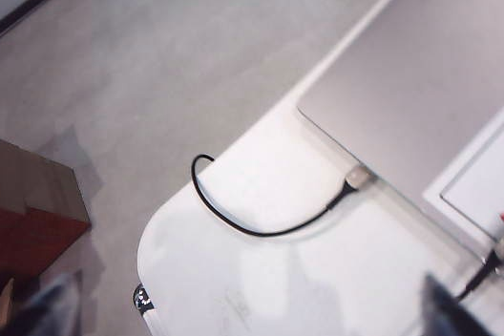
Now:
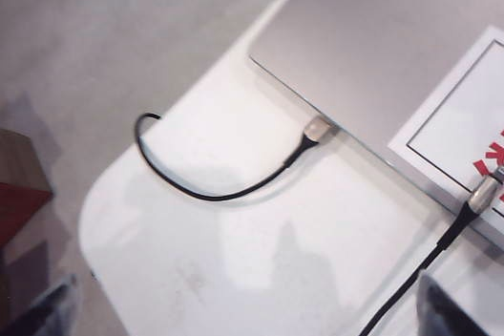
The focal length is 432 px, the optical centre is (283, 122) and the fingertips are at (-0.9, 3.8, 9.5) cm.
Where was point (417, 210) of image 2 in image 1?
[448, 256]
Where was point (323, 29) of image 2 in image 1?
[366, 88]
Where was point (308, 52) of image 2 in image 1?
[352, 109]
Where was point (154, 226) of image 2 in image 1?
[206, 258]
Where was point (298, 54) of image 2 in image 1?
[343, 110]
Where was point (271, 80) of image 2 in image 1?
[317, 132]
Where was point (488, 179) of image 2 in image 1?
out of view
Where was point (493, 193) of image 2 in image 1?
out of view
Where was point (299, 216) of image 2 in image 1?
[339, 256]
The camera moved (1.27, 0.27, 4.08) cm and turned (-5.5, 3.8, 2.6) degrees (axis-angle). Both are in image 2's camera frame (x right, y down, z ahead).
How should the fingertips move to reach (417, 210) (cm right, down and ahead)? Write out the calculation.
Same point in image 1: (448, 256)
Lens distortion: small
Corrected for the turn = (448, 256) rotated by (5.5, -3.8, -2.6) degrees = (417, 203)
Shift in y = 203 − 210 = -7 px, too small to triangulate
Depth by eye ≈ 25.1 cm
Right of the camera = (x − centre x) × depth / focal length = (417 − 283) × 25.1 / 432 = 7.8 cm
Down from the camera = (y − centre y) × depth / focal length = (210 − 122) × 25.1 / 432 = 5.1 cm
Offset = (right, down, depth) − fingertips = (7.8, 5.1, 25.1) − (-0.9, 3.8, 9.5) = (8.7, 1.3, 15.6) cm
Between the fingers? no
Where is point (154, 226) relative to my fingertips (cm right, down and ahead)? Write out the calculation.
Same point in image 1: (206, 258)
Lens distortion: small
Corrected for the turn = (206, 258) rotated by (5.5, -3.8, -2.6) degrees = (184, 219)
Shift in x = 184 − 154 = 30 px
Pixels from centre = 184 − 283 = -99 px
Depth = (focal length × move right − pixels from centre × move ahead) / shift = (432 × 1.27 − (-99) × 4.08) / 30 = (548.64 − (-403.92)) / 30 = 952.56 / 30 = 31.8 cm
Right of the camera = (x − centre x) × depth / focal length = (154 − 283) × 31.8 / 432 = -9.5 cm
Down from the camera = (y − centre y) × depth / focal length = (226 − 122) × 31.8 / 432 = 7.7 cm
Offset = (right, down, depth) − fingertips = (-9.5, 7.7, 31.8) − (-0.9, 3.8, 9.5) = (-8.6, 3.9, 22.3) cm
Between the fingers? no
